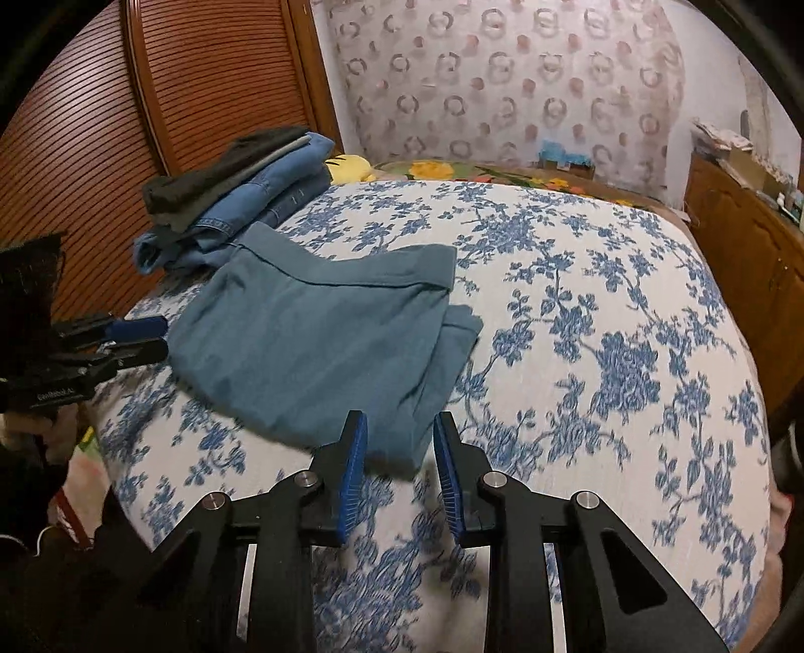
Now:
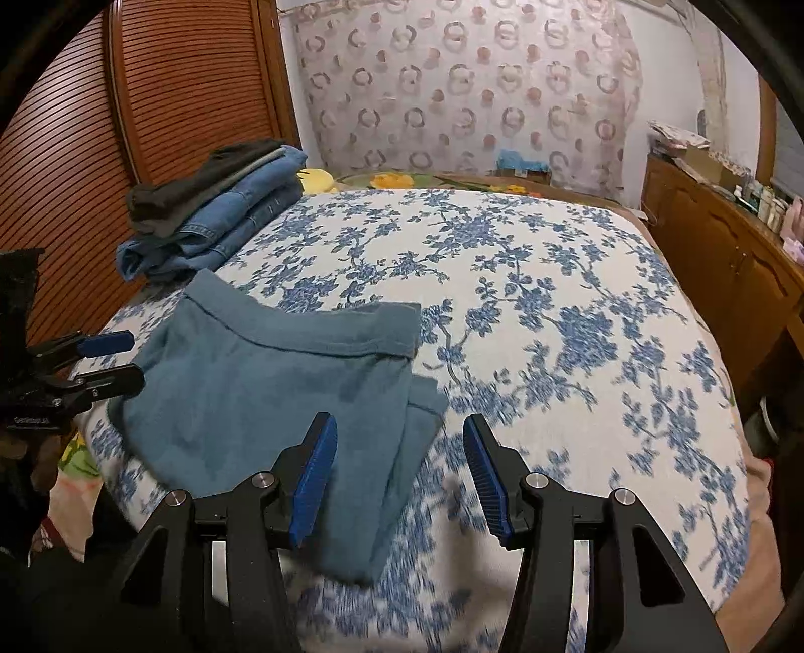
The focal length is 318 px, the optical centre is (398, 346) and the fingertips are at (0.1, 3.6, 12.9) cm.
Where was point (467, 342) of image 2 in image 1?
[491, 372]
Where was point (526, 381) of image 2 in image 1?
[553, 426]
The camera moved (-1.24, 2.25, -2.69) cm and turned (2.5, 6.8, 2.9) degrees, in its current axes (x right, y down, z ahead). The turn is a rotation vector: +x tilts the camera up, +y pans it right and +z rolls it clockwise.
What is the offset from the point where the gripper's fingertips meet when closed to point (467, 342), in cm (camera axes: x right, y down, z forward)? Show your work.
In image 1: (491, 372)
Lens distortion: small
Without the rotation = (491, 372) rotated by (-2.5, -6.8, -2.9) degrees = (453, 381)
Disparity in y = 381 - 342 = 39 px
Pixels from centre = 381 - 346 = 35 px
Depth = (focal length * move down - pixels from centre * move ahead) / disparity = (318 * 2.25 - 35 * (-2.69)) / 39 = (715.5 - (-94.15)) / 39 = 809.65 / 39 = 20.8 cm
Right of the camera = (x - centre x) * depth / focal length = (467 - 398) * 20.8 / 318 = 4.5 cm
Down from the camera = (y - centre y) * depth / focal length = (342 - 346) * 20.8 / 318 = -0.3 cm
Offset = (right, down, depth) - fingertips = (4.5, -0.3, 20.8) - (0.1, 3.6, 12.9) = (4.4, -3.9, 7.9) cm
Between the fingers? no
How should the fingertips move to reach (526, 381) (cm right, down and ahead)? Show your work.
In image 1: (553, 426)
Lens distortion: too large to triangulate
Estimated depth ~ 17.6 cm
Right of the camera ~ 7.6 cm
Down from the camera ~ 2.1 cm
Offset = (right, down, depth) - fingertips = (7.6, 2.1, 17.6) - (0.1, 3.6, 12.9) = (7.5, -1.5, 4.7) cm
Between the fingers? no
